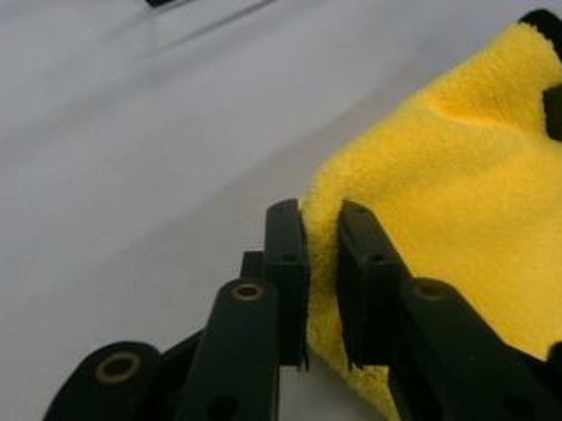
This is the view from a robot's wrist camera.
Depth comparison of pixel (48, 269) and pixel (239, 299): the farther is pixel (48, 269).
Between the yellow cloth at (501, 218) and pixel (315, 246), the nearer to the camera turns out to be pixel (315, 246).
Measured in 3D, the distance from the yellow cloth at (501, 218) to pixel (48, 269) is 14 centimetres.
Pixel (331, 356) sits 10 centimetres from the camera.
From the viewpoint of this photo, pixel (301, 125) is 16 centimetres away.
